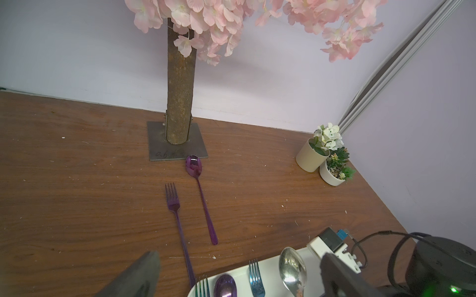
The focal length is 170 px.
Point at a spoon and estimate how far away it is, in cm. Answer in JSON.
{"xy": [293, 273], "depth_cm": 29.0}
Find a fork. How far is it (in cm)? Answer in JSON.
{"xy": [171, 191], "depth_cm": 38.6}
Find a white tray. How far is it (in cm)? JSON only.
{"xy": [275, 288], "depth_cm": 32.8}
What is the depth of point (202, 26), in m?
0.23
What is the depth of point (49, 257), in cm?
25.3
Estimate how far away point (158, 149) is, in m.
0.45
